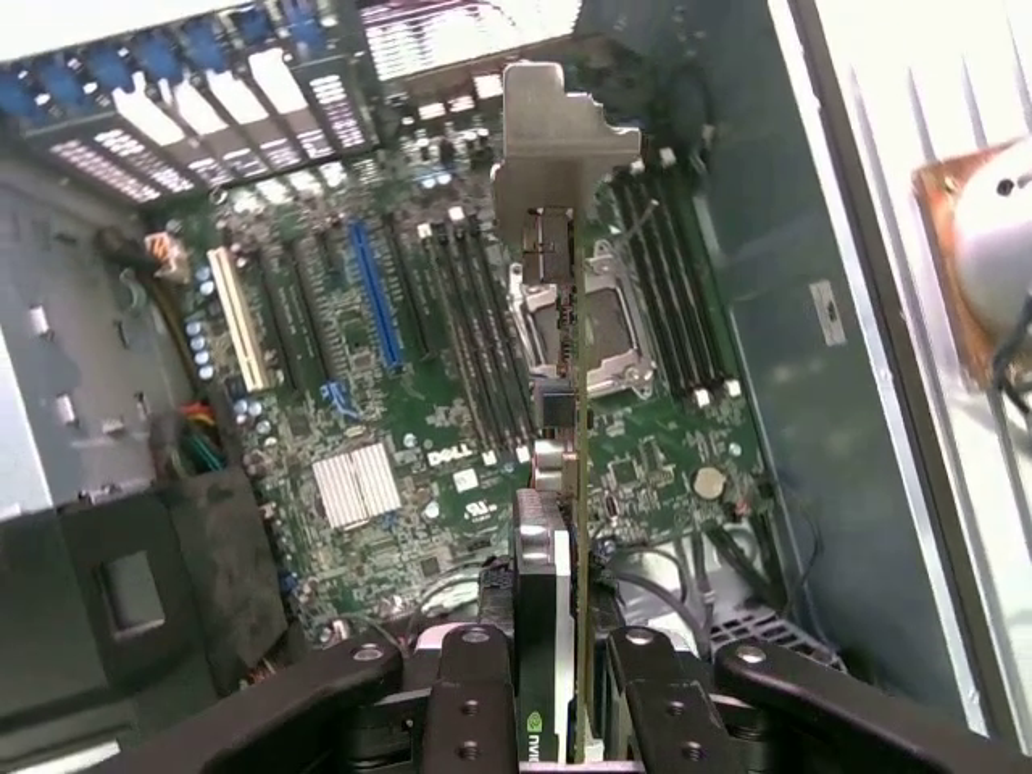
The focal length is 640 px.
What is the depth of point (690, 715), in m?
0.081
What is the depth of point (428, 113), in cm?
37.7
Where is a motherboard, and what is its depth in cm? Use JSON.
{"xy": [405, 466], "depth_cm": 38.9}
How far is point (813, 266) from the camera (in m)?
0.289
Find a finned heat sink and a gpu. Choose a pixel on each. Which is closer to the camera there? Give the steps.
Finned heat sink: pixel (355, 484), depth ≈ 37.9 cm
Gpu: pixel (576, 484), depth ≈ 14.1 cm
Depths: 14.1 < 37.9
Closer: gpu
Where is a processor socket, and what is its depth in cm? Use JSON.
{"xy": [605, 331], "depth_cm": 39.5}
